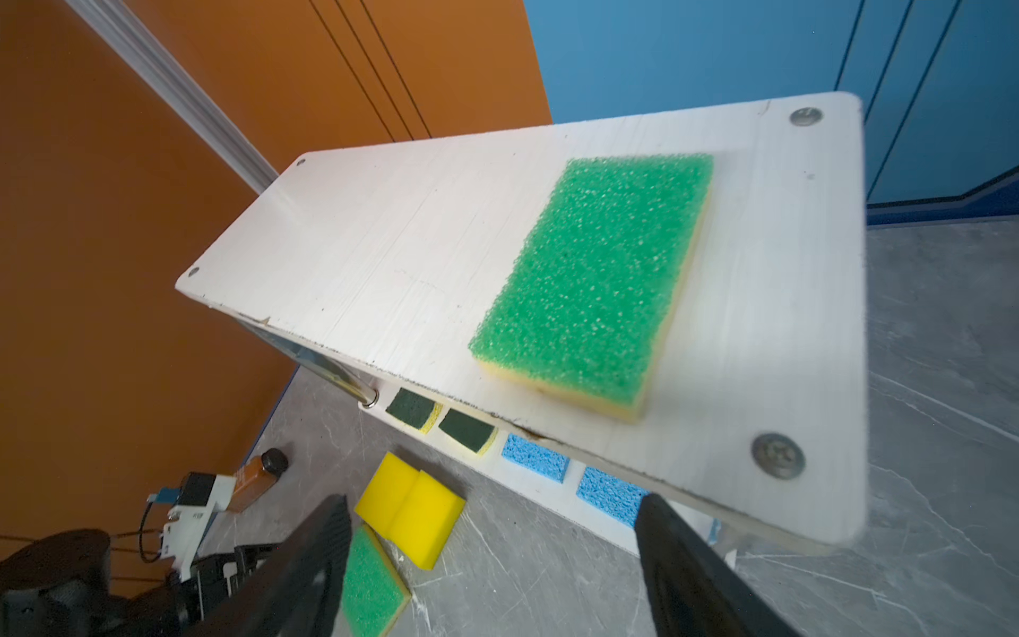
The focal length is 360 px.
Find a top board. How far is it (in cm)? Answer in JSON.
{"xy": [366, 257], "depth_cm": 25.2}
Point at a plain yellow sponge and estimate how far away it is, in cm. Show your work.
Pixel: (430, 511)
Opposite edges: (400, 508), (449, 534)
Size in pixels = √((449 − 400)² + (534 − 508)²) = 55 px
Real size ≈ 7.5 cm
Distance from the camera = focal length × real size ÷ size in pixels = 360 × 7.5 ÷ 55 = 49.1 cm
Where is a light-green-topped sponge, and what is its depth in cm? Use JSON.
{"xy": [571, 330], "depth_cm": 13.1}
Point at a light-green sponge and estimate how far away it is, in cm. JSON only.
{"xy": [377, 595], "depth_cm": 44.0}
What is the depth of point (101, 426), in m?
0.543
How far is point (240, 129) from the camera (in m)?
0.688
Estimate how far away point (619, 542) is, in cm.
34.3
